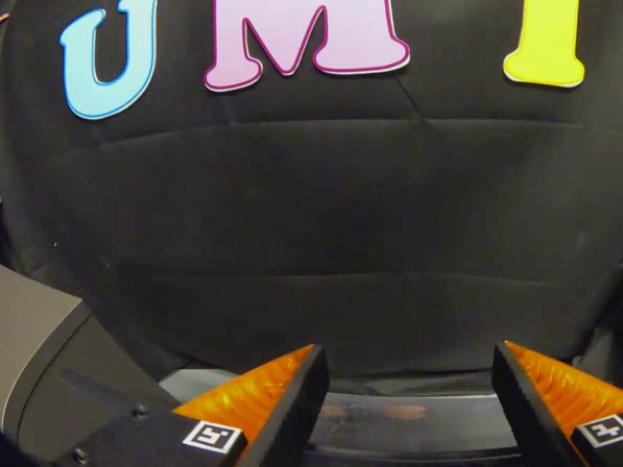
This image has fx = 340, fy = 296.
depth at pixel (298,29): 18 in
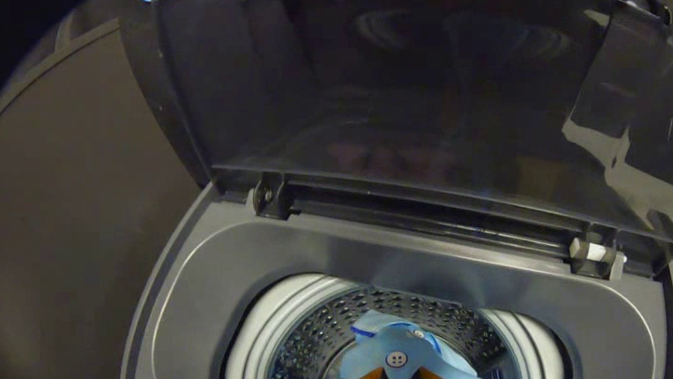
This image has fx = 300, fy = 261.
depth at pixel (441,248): 8 in
